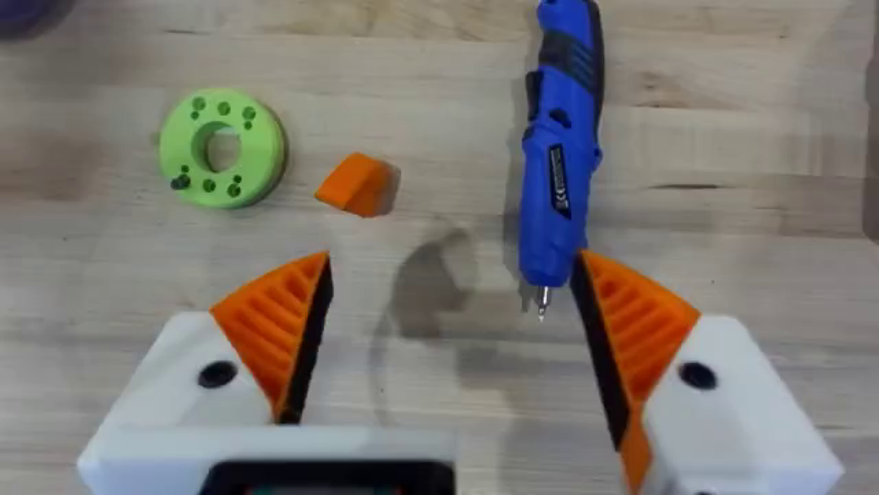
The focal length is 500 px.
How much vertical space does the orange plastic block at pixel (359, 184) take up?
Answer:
Roughly 88 millimetres.
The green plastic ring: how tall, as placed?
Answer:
Roughly 22 millimetres.
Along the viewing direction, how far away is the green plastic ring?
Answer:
Roughly 368 millimetres.
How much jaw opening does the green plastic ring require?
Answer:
Roughly 91 millimetres.
